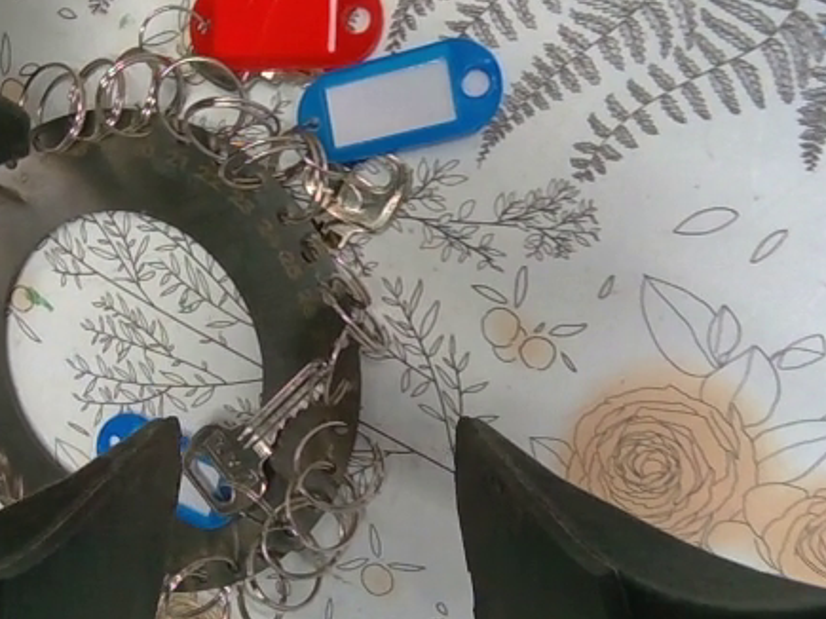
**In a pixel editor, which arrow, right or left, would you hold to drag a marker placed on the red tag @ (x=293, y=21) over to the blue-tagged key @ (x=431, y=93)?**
right

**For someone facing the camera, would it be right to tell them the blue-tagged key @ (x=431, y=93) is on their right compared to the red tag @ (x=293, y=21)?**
no

